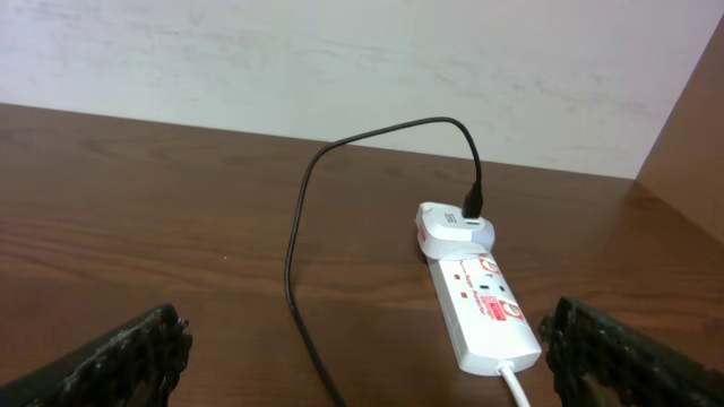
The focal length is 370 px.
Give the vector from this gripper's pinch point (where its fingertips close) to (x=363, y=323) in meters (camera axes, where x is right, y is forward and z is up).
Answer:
(0.004, 0.206, -0.065)

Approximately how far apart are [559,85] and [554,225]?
252 mm

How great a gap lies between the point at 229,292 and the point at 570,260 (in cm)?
36.8

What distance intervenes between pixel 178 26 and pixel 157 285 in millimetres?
395

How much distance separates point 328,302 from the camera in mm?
317

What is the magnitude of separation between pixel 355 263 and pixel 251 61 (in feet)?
1.197

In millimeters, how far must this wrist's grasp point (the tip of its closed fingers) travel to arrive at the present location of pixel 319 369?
187

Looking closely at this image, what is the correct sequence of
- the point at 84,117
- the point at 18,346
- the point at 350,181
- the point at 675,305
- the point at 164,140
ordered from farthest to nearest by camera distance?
the point at 84,117, the point at 164,140, the point at 350,181, the point at 675,305, the point at 18,346

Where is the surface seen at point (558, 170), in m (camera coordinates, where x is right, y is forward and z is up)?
(0.356, 0.651, 0.056)

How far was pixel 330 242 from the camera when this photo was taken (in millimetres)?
388

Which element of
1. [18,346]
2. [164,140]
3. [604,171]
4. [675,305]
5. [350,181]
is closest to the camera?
[18,346]

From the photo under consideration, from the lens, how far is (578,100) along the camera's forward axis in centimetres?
60.0

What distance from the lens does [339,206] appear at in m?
0.449

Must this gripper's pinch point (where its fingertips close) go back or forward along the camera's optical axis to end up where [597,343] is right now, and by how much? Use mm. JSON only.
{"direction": "back", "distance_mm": 17}

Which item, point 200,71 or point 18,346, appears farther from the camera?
point 200,71

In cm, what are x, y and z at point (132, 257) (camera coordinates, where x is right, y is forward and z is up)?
(-20.6, 33.2, -5.0)

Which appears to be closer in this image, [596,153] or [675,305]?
[675,305]

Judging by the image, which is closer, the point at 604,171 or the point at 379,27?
the point at 379,27

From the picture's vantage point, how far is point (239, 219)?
40.1cm

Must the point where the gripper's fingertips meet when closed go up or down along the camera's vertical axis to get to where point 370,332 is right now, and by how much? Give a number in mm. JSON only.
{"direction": "down", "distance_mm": 70}

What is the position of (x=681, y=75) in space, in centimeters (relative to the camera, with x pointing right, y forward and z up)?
(51.8, 58.4, 20.3)

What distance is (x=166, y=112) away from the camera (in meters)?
0.584

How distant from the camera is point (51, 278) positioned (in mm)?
299

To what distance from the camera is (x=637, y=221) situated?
20.67 inches

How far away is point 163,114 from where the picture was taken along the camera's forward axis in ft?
1.921

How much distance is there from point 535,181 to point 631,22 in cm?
26.9

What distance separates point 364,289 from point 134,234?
232mm
